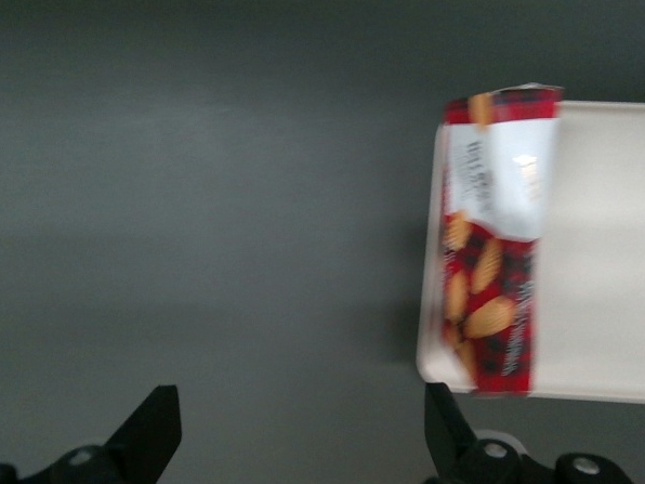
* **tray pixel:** <614, 302>
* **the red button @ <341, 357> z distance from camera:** red button not visible
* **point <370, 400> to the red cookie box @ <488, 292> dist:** 20 cm
